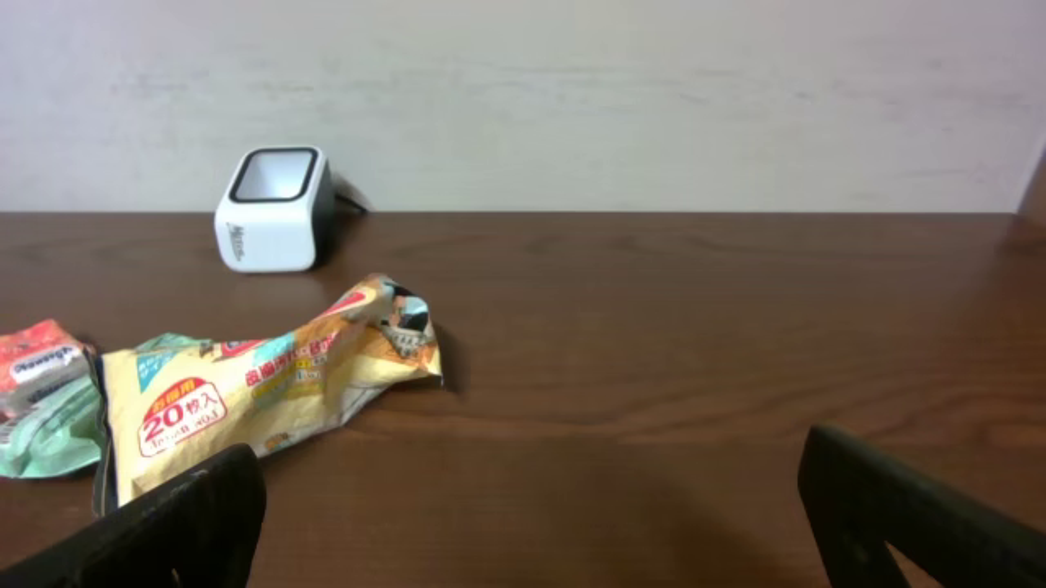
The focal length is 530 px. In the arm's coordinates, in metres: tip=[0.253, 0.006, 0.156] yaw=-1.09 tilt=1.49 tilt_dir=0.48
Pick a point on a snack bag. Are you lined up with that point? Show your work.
Snack bag: pixel (201, 394)
Going straight down, the gripper lands: below the image
Offset right in the image ≈ -0.154 m
Offset up in the image ≈ 0.131 m
Image right, in the arm's axes = (cos(yaw), sin(yaw)) = (cos(-1.09), sin(-1.09)) = (0.462, -0.887)
Image up, in the arm's axes = (-sin(yaw), cos(yaw)) = (0.887, 0.462)
Move = offset right × image right + offset up × image up = -0.154 × (0.462, -0.887) + 0.131 × (0.887, 0.462) = (0.045, 0.197) m
New position = tip + move = (0.253, 0.006) + (0.045, 0.197) = (0.298, 0.203) m
Distance to move = √(0.045² + 0.197²) = 0.202 m
Lined up (within 0.02 m)? 0.202 ≥ 0.02, so no
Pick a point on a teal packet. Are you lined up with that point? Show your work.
Teal packet: pixel (53, 440)
Going straight down, the gripper lands: below the image
Offset right in the image ≈ -0.259 m
Offset up in the image ≈ 0.145 m
Image right, in the arm's axes = (cos(yaw), sin(yaw)) = (cos(-1.09), sin(-1.09)) = (0.462, -0.887)
Image up, in the arm's axes = (-sin(yaw), cos(yaw)) = (0.887, 0.462)
Move = offset right × image right + offset up × image up = -0.259 × (0.462, -0.887) + 0.145 × (0.887, 0.462) = (0.009, 0.297) m
New position = tip + move = (0.253, 0.006) + (0.009, 0.297) = (0.262, 0.303) m
Distance to move = √(0.009² + 0.297²) = 0.297 m
Lined up (within 0.02 m)? 0.297 ≥ 0.02, so no
